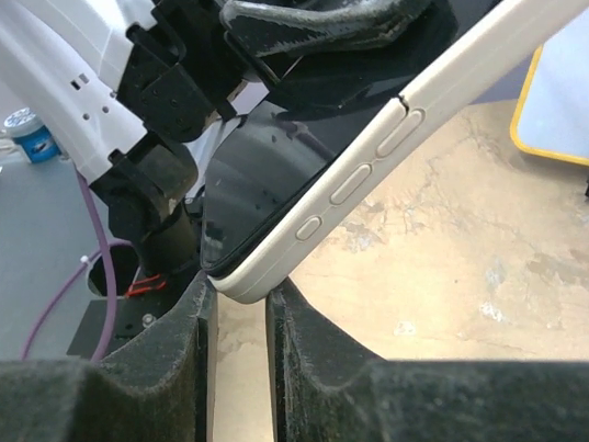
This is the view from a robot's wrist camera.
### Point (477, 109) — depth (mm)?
615

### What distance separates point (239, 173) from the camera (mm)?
130

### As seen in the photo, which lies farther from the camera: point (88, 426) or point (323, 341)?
point (323, 341)

